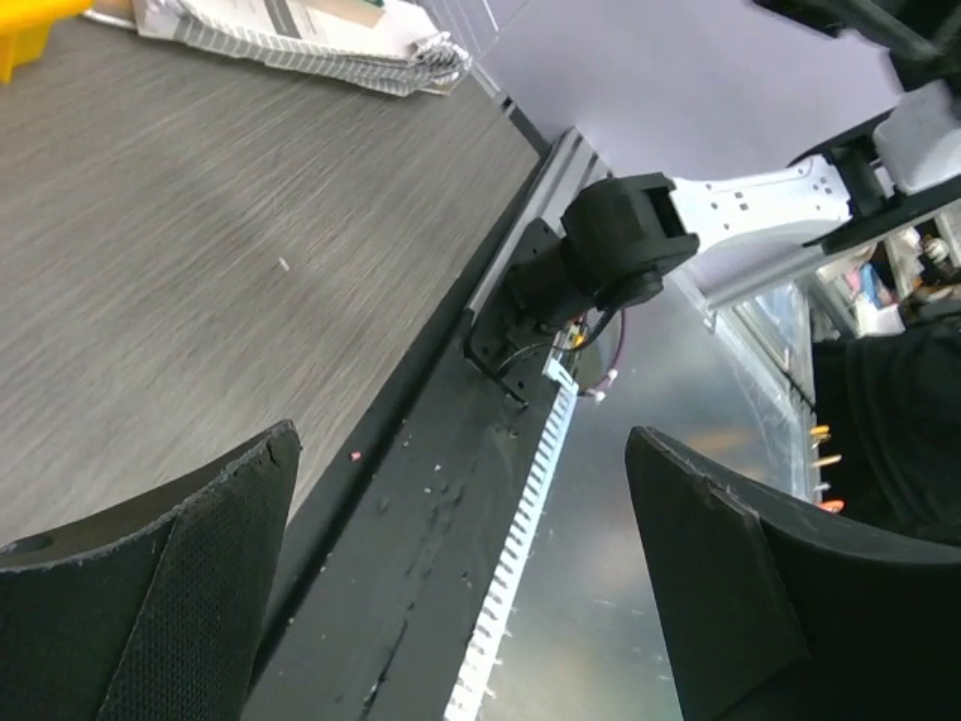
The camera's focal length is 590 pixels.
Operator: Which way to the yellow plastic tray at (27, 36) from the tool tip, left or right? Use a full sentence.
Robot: To bring the tool in line with the yellow plastic tray at (27, 36), nudge it left.
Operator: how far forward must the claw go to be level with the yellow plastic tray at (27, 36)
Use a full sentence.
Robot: The axial distance from the jaws to the yellow plastic tray at (27, 36) is 21.9 cm.
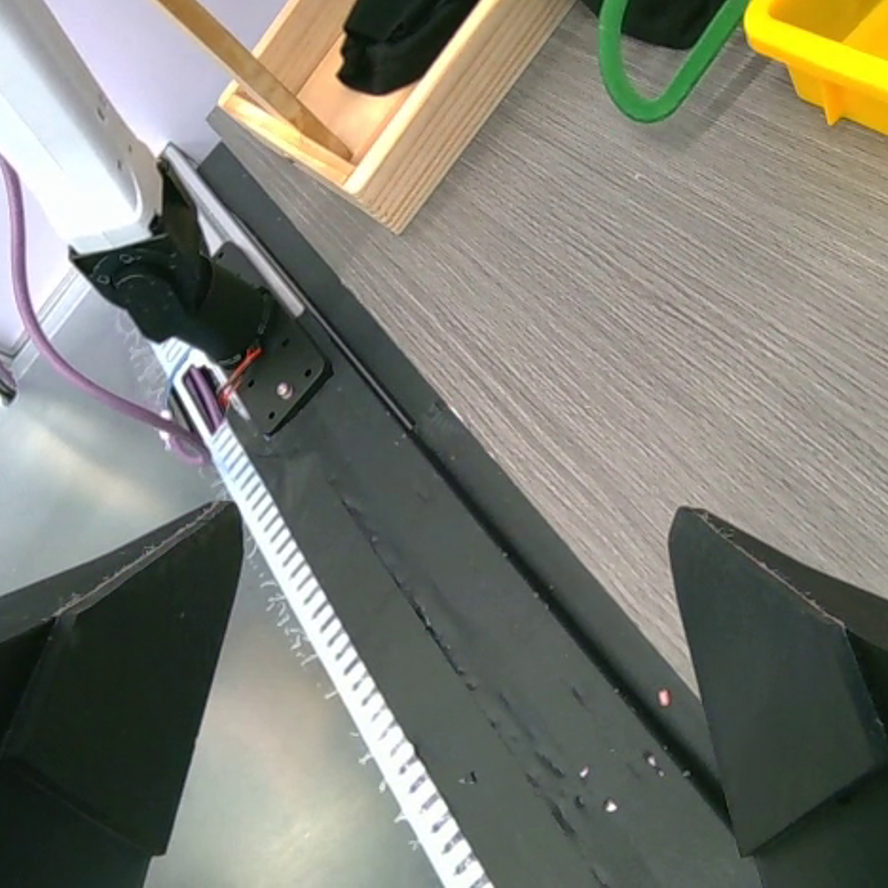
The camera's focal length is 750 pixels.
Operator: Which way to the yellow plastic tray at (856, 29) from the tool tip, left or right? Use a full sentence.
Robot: To bring the tool in line with the yellow plastic tray at (856, 29), nudge it right.
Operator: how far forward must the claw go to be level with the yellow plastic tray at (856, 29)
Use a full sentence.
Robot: The axial distance from the jaws to the yellow plastic tray at (856, 29) is 32.6 cm.
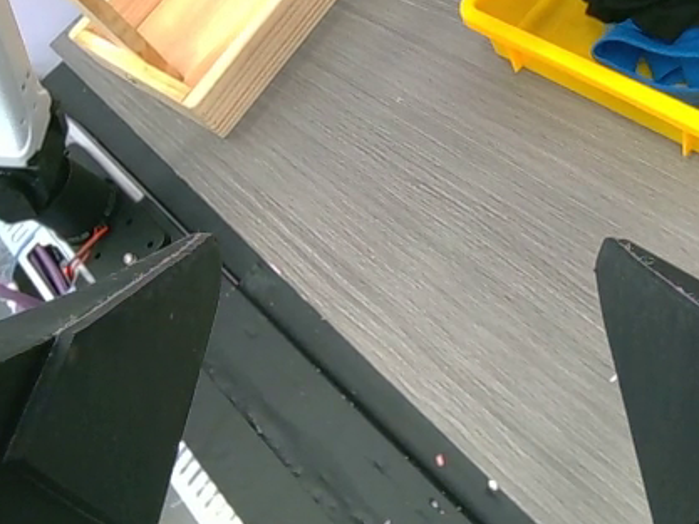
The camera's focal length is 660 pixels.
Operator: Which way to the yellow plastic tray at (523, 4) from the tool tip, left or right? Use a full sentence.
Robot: To bring the tool in line with the yellow plastic tray at (523, 4), nudge it right.
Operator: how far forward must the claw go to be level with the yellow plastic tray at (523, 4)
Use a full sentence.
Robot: The axial distance from the jaws to the yellow plastic tray at (523, 4) is 37.7 cm.
